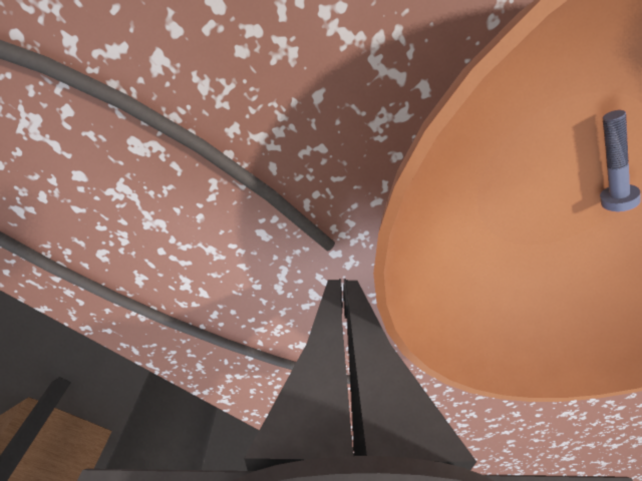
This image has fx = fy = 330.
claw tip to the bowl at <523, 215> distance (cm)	8.1
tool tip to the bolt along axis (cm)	0.9
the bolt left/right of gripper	right
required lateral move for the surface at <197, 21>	left
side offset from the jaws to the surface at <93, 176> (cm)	9.9 to the left
